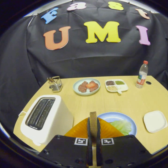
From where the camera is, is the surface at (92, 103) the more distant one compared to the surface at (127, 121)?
yes

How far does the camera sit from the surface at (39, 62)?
The depth of the surface at (39, 62) is 77.4 cm.

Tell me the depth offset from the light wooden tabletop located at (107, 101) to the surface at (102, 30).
Measured from the camera, the surface at (102, 30) sits behind the light wooden tabletop located at (107, 101) by 14.4 cm.

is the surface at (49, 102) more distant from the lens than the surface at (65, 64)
no

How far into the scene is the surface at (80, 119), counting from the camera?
The z-distance from the camera to the surface at (80, 119) is 33.1 cm.

